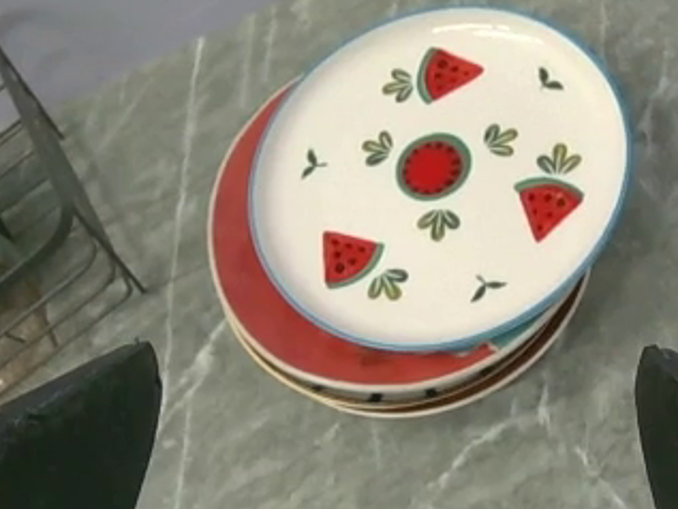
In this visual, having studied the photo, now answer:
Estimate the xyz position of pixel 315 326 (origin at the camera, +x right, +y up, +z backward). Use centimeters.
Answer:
(-1.1, -3.7, -43.3)

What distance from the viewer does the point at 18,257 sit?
55.7 cm

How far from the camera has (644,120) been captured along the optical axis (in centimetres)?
49.1

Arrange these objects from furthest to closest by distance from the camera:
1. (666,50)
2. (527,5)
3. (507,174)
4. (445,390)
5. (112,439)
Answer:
(527,5) → (666,50) → (507,174) → (445,390) → (112,439)

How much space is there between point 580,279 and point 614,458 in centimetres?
9.3

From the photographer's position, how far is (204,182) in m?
0.604

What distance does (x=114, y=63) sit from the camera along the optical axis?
683mm

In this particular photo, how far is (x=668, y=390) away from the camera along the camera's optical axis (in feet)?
0.413

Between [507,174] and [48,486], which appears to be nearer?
[48,486]

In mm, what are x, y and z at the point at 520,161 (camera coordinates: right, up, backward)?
(96, 49, -436)

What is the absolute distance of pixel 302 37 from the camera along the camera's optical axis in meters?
0.632

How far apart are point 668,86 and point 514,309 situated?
197 millimetres

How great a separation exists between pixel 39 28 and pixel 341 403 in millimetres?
390

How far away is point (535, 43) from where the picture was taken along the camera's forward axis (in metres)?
0.456

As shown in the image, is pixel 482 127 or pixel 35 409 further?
pixel 482 127

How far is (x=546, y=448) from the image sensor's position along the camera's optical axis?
0.429 metres

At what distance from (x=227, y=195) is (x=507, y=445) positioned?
0.206 m

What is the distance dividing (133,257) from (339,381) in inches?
9.52

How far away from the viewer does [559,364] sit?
0.446 meters

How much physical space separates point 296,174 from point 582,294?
6.84 inches

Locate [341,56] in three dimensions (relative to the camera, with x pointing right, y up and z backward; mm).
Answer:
(2, 115, -492)

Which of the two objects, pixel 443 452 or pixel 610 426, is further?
pixel 443 452

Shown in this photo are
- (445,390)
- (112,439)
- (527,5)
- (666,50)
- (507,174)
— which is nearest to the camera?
(112,439)
